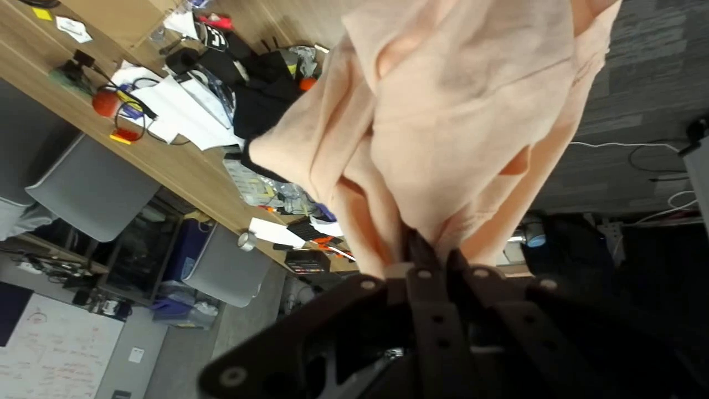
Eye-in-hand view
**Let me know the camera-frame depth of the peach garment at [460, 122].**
0.141 metres.

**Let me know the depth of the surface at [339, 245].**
1.963 metres.

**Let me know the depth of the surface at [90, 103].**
1.315 metres.

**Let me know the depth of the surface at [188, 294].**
3.501 metres.

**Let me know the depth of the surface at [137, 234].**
3.445 metres.

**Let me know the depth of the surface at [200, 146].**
1.389 metres.

